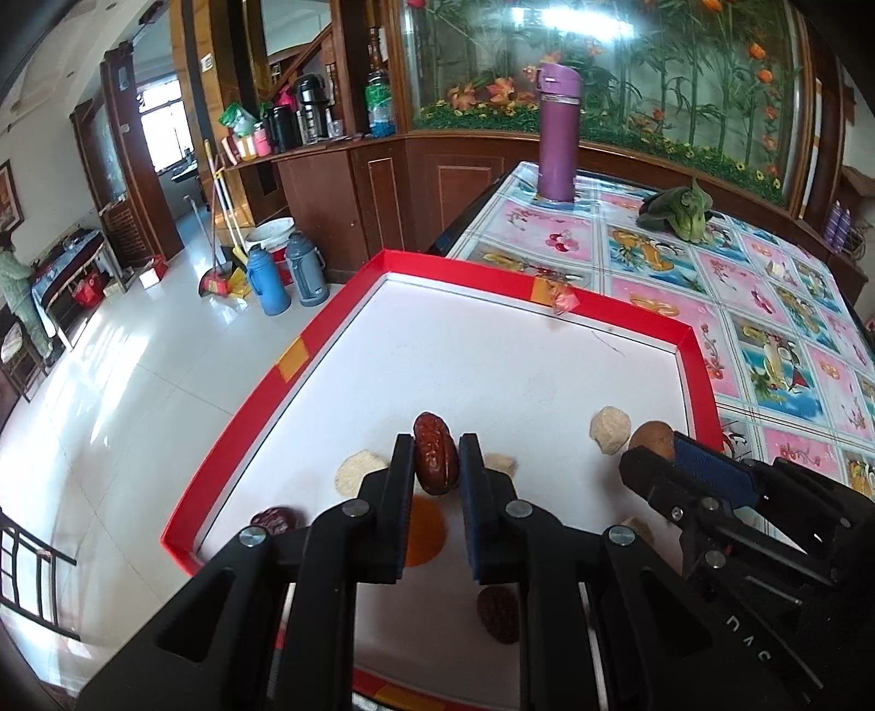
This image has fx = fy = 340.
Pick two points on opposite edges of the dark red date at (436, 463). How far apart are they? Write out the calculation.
True size ≈ 3.0 cm
Endpoints: (435, 415), (438, 496)
Size in the image = sqrt((438 - 435)^2 + (496 - 415)^2) = 81 px
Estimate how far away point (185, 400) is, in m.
1.196
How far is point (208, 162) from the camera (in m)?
1.343
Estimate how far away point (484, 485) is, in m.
0.088
